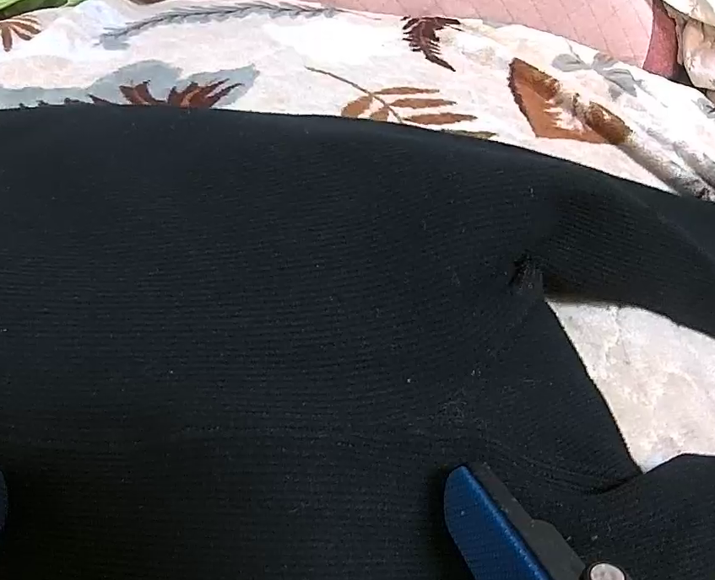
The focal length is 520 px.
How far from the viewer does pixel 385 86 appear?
0.980 feet

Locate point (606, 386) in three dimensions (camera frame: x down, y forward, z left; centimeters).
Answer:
(3.1, 16.2, -8.7)

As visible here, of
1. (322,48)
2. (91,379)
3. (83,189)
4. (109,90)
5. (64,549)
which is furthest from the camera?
(322,48)

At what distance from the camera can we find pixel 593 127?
0.341m

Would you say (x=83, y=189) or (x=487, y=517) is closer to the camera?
(x=487, y=517)

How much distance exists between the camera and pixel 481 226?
0.162m

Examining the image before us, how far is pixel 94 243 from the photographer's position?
12.9 centimetres

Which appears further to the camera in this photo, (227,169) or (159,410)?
(227,169)

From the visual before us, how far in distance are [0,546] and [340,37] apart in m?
0.368

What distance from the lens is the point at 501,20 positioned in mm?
519

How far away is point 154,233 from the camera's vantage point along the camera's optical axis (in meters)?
0.135

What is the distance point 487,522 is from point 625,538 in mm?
53

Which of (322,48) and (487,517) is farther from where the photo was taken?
(322,48)

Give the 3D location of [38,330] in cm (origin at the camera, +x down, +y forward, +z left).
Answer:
(1.0, 10.9, 7.7)

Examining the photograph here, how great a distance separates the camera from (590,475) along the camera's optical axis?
12.7cm

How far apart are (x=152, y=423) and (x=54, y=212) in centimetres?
7.6

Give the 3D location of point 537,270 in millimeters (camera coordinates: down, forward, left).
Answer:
(-7, 172, -63)

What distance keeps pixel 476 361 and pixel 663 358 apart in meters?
0.100

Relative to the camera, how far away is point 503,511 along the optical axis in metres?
0.092

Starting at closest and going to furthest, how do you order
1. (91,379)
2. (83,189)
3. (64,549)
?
(64,549) < (91,379) < (83,189)

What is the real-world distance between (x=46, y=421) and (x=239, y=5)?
39.9cm

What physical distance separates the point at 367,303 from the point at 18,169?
12.3 centimetres

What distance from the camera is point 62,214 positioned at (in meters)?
0.134
